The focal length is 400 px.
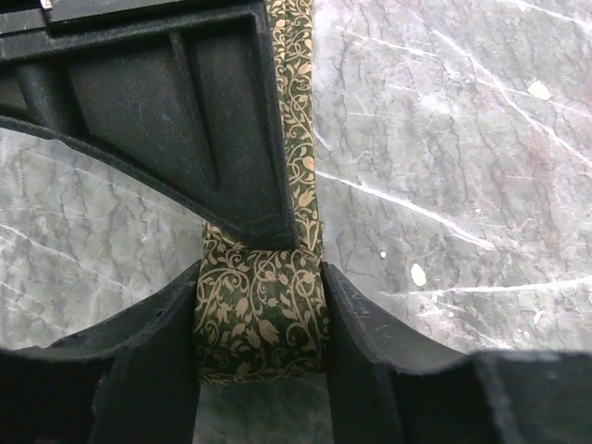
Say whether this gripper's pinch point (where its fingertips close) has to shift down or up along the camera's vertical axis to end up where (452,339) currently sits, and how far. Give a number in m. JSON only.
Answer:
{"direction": "down", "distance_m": 0.025}

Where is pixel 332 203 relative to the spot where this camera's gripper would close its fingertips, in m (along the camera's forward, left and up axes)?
(0.016, -0.025, 0.026)

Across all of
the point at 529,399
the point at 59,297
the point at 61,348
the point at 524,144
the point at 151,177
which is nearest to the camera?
the point at 529,399

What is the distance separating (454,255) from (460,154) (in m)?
0.046

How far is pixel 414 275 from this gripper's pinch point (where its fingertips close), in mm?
57

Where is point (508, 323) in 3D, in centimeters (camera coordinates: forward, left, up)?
(15.1, -8.0, -3.8)

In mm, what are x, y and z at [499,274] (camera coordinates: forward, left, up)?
(157, -79, -20)

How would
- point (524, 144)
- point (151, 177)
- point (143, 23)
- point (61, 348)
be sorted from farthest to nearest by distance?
point (524, 144)
point (151, 177)
point (143, 23)
point (61, 348)

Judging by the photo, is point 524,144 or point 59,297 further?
point 524,144

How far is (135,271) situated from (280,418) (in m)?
0.077

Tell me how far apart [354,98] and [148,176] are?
0.105 meters

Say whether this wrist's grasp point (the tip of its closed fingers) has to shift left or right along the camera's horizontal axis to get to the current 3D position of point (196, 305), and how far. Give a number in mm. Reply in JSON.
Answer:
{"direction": "left", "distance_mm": 18}

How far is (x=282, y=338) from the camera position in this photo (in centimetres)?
11.2

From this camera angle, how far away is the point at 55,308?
5.85 inches

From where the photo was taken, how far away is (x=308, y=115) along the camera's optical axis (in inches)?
6.66

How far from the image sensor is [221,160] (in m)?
0.116

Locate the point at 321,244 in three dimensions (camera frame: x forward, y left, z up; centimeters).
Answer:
(13.6, -0.9, -0.8)

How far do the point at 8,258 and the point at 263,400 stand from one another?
114 mm

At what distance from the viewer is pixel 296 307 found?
113mm

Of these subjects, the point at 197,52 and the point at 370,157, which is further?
the point at 370,157

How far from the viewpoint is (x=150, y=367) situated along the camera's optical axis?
73mm

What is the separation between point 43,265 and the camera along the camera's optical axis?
154 mm

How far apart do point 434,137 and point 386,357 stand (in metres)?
0.134

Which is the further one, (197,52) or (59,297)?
(59,297)

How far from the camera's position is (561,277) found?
0.515 feet

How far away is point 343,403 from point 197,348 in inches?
1.72

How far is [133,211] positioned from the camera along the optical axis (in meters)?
0.162
